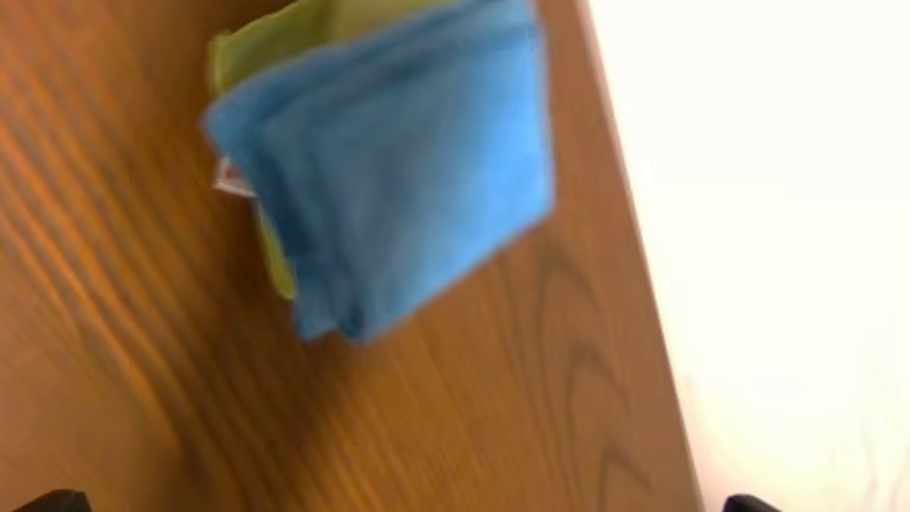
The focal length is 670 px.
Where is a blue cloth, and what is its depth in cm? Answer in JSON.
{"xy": [381, 134], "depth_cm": 26.1}
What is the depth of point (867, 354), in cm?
46.1
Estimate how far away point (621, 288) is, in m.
0.511
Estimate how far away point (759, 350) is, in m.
0.523
